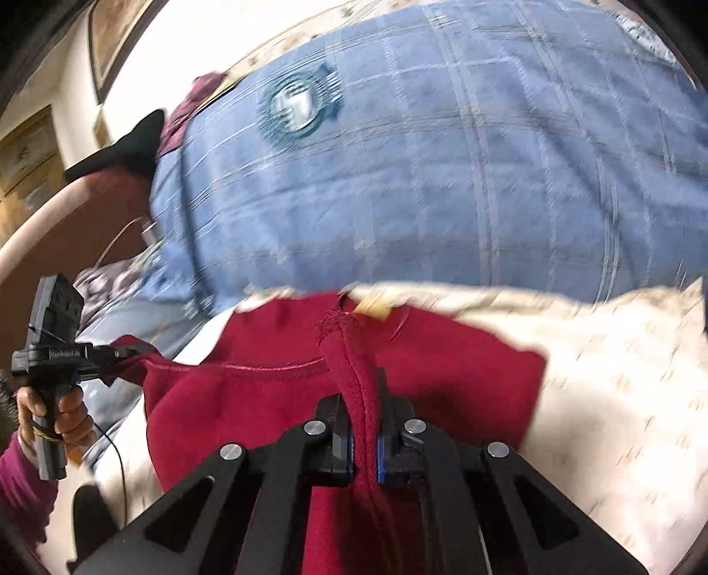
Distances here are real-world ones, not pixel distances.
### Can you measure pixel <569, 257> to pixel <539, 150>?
12.6 cm

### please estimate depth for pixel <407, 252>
33.8 cm

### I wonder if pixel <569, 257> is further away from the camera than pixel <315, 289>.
No

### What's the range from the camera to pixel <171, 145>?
46.4 cm

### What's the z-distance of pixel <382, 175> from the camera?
32.1 cm

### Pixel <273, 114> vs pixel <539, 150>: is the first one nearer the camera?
No

